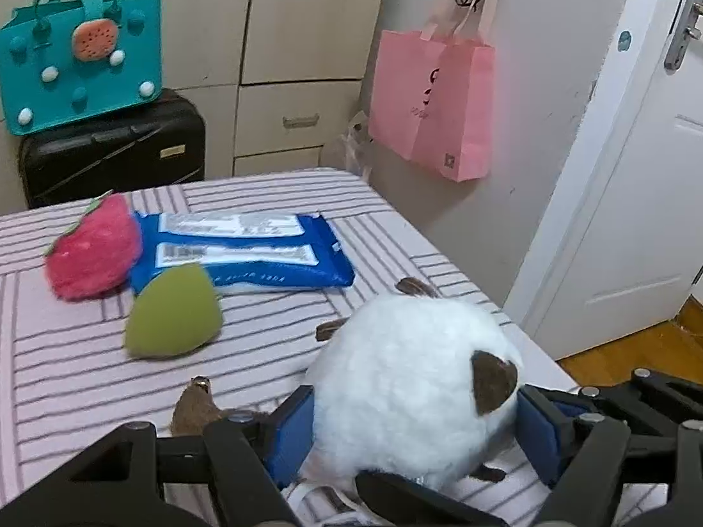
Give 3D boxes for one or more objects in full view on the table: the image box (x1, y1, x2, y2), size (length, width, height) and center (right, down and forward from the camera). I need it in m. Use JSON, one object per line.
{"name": "green plush toy", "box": [124, 264, 223, 359], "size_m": [0.046, 0.028, 0.036], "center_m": [-0.087, 0.028, 0.216]}

